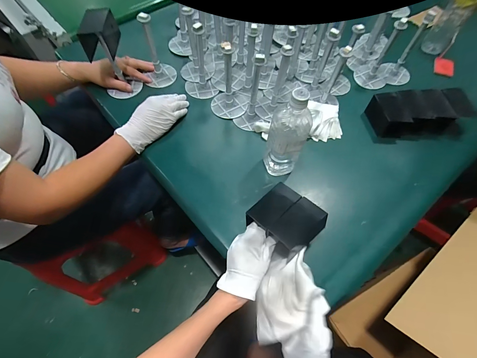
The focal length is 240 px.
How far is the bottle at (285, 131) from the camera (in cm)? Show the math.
Edges: (302, 87), (275, 176)
True span ~ 18.2 cm
Apparent span = sqrt((302 - 275)**2 + (176 - 87)**2) = 93 px
Depth = focal length * true span / apparent span = 240 * 18.2 / 93 = 47.0 cm
